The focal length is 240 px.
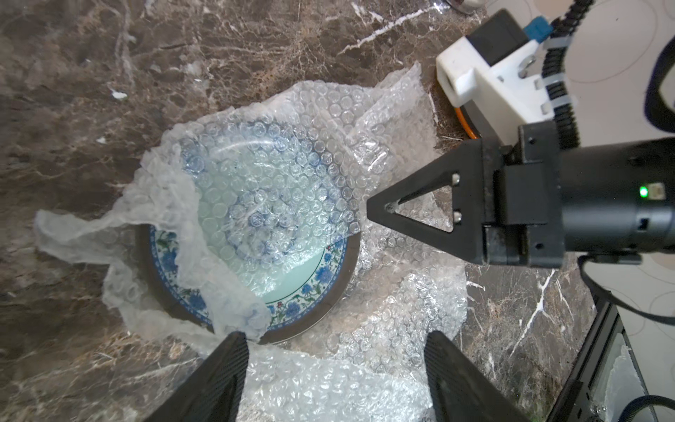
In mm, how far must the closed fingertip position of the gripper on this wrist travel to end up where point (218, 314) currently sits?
82

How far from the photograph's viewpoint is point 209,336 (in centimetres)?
14.2

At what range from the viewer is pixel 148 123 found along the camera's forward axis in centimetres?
16.0

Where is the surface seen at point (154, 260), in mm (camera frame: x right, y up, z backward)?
(-106, -27, -138)

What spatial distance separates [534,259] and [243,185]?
0.591ft

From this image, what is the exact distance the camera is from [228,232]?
17.1cm

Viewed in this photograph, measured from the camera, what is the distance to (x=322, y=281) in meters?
0.189

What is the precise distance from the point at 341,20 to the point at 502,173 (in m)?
0.234

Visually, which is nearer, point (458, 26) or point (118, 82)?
point (118, 82)

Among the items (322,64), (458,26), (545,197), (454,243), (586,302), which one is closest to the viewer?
(545,197)

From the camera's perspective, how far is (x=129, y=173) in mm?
151

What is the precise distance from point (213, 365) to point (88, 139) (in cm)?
15.8

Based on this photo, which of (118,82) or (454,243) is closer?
(454,243)

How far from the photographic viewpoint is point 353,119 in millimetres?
188

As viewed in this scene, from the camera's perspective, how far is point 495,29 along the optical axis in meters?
0.149

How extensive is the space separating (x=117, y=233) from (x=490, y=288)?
36.5cm

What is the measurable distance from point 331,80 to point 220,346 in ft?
0.746

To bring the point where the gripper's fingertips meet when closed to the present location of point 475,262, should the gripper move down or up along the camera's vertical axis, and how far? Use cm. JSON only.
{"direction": "up", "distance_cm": 2.4}

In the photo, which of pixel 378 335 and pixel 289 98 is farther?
pixel 378 335

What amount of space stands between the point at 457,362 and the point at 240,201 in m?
0.159

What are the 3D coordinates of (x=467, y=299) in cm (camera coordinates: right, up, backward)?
(15.3, -9.6, -27.3)

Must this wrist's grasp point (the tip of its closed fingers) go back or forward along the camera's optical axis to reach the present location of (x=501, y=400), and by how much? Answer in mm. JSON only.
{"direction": "back", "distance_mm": 34}

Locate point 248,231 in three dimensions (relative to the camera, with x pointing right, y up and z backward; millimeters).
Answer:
(-65, -15, -177)

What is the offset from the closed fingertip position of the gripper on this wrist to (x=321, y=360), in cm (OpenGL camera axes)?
(-1.1, -6.1, -9.1)

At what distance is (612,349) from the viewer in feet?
1.356

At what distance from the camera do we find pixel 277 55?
0.213 meters

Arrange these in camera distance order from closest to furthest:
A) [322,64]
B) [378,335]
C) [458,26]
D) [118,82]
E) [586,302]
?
[118,82] → [378,335] → [322,64] → [458,26] → [586,302]
